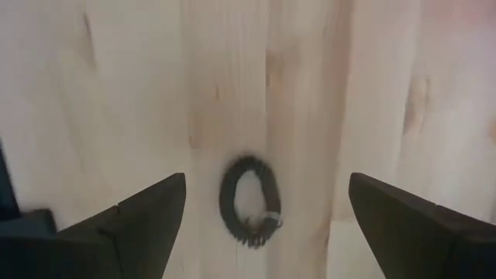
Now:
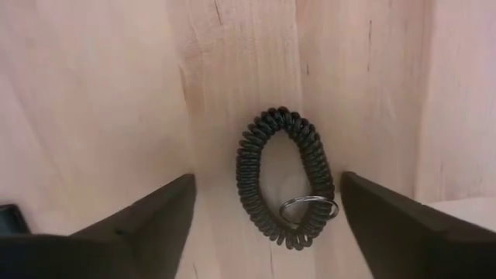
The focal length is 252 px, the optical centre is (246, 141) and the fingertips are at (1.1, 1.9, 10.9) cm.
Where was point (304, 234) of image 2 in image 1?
[260, 237]
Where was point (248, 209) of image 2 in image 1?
[226, 218]
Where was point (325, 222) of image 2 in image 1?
[274, 230]
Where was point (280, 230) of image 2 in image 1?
[244, 234]
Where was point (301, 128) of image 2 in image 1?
[264, 169]
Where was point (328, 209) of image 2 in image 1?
[276, 222]
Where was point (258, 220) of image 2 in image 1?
[230, 227]
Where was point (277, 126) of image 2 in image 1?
[248, 168]
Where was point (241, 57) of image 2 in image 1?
[229, 121]
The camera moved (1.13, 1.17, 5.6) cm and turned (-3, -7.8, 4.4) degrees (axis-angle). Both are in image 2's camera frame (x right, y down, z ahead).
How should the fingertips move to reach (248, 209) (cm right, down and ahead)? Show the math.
In image 1: (226, 218)
Lens distortion: small
Corrected for the turn = (226, 218) rotated by (3, 7.8, -4.4) degrees = (266, 204)
Parallax in x = 266 - 248 = 18 px
Pixels from centre = 266 - 246 = 20 px
Depth = (focal length * move right - pixels from centre * move ahead) / parallax = (252 * 1.13 - 20 * 5.6) / 18 = (284.76 - 112) / 18 = 172.76 / 18 = 9.6 cm
Right of the camera = (x - centre x) * depth / focal length = (248 - 246) * 9.6 / 252 = 0.1 cm
Down from the camera = (y - centre y) * depth / focal length = (209 - 141) * 9.6 / 252 = 2.6 cm
From the fingertips = (right, down, depth) - fingertips = (0.1, 2.6, 9.6) - (1.1, 1.9, 10.9) = (-1.0, 0.7, -1.3) cm
Between the fingers? yes
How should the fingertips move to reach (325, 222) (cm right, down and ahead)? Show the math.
In image 1: (274, 230)
Lens distortion: small
Corrected for the turn = (274, 230) rotated by (3, 7.8, -4.4) degrees = (315, 214)
Parallax in x = 315 - 325 = -10 px
Pixels from centre = 315 - 246 = 69 px
Depth = (focal length * move right - pixels from centre * move ahead) / parallax = (252 * 1.13 - 69 * 5.6) / (-10) = (284.76 - 386.4) / (-10) = -101.64 / (-10) = 10.2 cm
Right of the camera = (x - centre x) * depth / focal length = (325 - 246) * 10.2 / 252 = 3.2 cm
Down from the camera = (y - centre y) * depth / focal length = (222 - 141) * 10.2 / 252 = 3.3 cm
From the fingertips = (right, down, depth) - fingertips = (3.2, 3.3, 10.2) - (1.1, 1.9, 10.9) = (2.1, 1.4, -0.7) cm
Between the fingers? maybe
